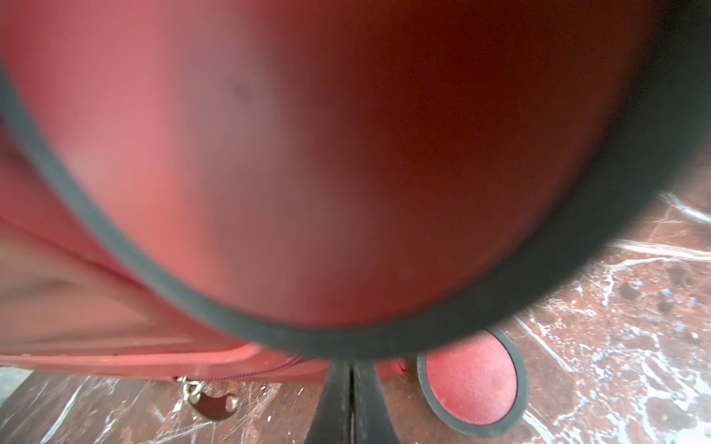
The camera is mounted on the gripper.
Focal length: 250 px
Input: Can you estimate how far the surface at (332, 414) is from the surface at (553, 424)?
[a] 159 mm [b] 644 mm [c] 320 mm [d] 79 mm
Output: a
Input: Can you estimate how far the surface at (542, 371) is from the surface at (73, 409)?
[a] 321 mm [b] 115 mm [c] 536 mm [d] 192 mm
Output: c
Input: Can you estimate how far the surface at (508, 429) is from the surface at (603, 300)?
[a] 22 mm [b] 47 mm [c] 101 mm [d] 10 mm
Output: c
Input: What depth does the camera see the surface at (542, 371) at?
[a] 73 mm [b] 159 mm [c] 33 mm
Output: b
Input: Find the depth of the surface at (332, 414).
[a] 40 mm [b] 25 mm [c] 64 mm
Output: c
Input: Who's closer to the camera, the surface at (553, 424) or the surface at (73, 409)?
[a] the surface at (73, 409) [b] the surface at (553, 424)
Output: b
